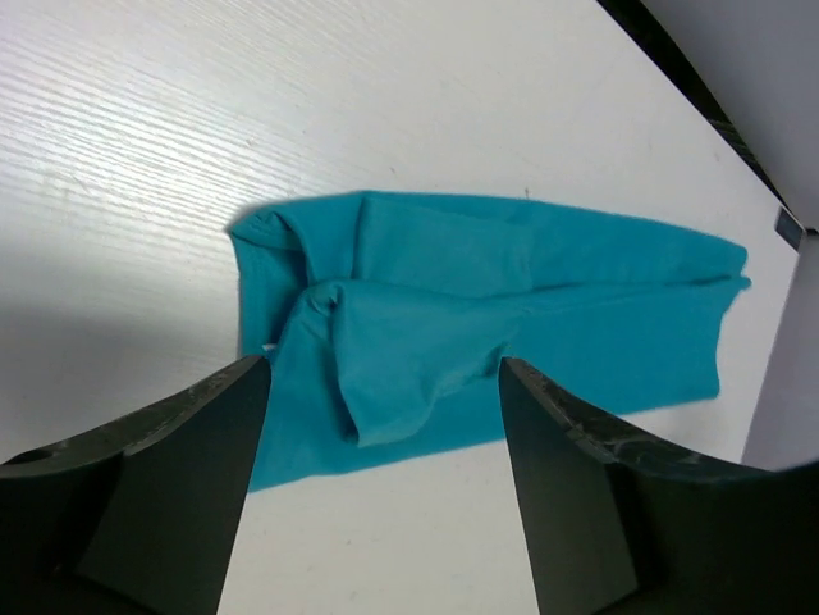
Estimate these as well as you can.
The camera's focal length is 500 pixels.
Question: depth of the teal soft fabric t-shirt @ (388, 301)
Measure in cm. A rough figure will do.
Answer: About 29 cm

